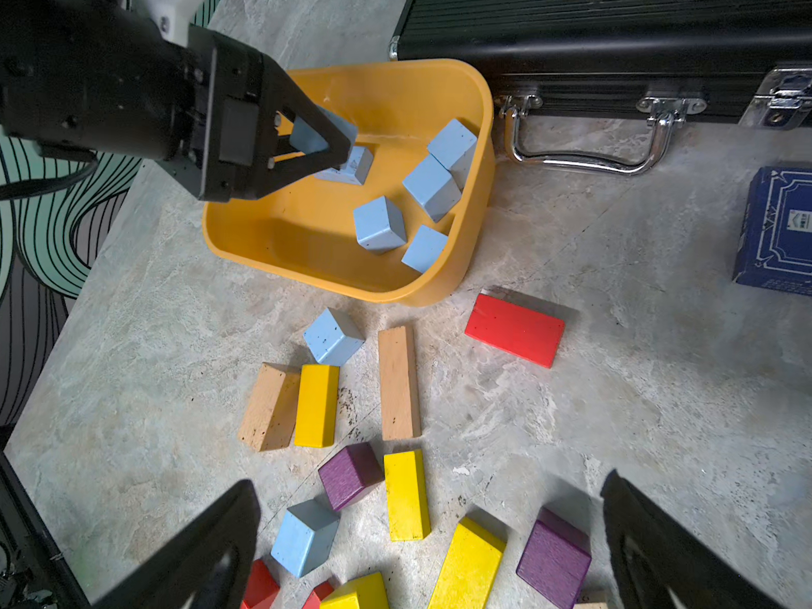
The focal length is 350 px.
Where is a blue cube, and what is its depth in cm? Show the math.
Pixel: (301, 548)
Edge pixels: (280, 528), (330, 547)
Size in pixels = √((330 − 280)² + (547 − 528)²) = 53 px
Actual size ≈ 3.8 cm
Depth = focal length × actual size ÷ size in pixels = 350 × 3.8 ÷ 53 = 25.1 cm
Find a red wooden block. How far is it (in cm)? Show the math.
Pixel: (508, 326)
Edge pixels: (471, 314), (558, 345)
Size in pixels = √((558 − 471)² + (345 − 314)²) = 92 px
Actual size ≈ 5.8 cm
Depth = focal length × actual size ÷ size in pixels = 350 × 5.8 ÷ 92 = 22.1 cm
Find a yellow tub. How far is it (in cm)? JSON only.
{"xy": [287, 233], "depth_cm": 34.1}
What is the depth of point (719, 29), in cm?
17.9
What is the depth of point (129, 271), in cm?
43.3
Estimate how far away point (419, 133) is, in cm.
30.5
